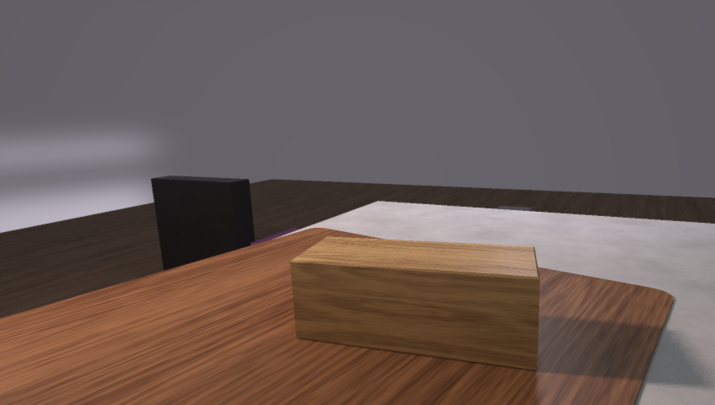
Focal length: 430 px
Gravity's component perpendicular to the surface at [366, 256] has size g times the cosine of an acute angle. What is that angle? 0 deg
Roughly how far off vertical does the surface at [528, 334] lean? 0 deg
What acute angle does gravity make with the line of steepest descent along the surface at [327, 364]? 90 deg
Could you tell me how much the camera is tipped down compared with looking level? 11 deg
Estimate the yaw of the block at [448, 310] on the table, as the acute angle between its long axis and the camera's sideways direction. 19 deg
